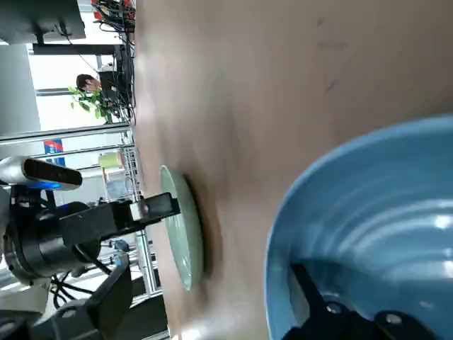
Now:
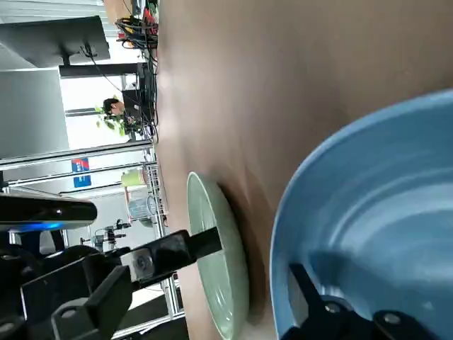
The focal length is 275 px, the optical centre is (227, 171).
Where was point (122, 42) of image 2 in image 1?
[99, 24]
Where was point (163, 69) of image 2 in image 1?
[141, 54]
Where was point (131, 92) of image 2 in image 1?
[108, 73]
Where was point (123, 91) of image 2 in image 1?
[99, 72]
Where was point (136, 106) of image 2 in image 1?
[113, 88]
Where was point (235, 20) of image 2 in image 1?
[198, 26]
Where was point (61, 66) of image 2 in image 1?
[34, 44]
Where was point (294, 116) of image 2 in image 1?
[236, 105]
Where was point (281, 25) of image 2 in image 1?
[227, 38]
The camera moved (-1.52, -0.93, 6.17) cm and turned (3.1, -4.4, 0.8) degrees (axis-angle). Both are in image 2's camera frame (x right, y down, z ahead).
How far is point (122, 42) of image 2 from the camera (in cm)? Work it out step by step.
In image 1: (99, 24)
Lens distortion: small
Corrected for the turn = (99, 24) rotated by (-3.1, 4.4, -0.8) degrees = (125, 48)
Disparity in y = 48 − 42 = 6 px, too small to triangulate
Estimated depth ≈ 76.1 cm
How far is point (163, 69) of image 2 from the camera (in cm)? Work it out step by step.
In image 1: (141, 54)
Lens distortion: small
Corrected for the turn = (141, 54) rotated by (-3.1, 4.4, -0.8) degrees = (164, 74)
Disparity in y = 74 − 69 = 5 px, too small to triangulate
Estimated depth ≈ 67.3 cm
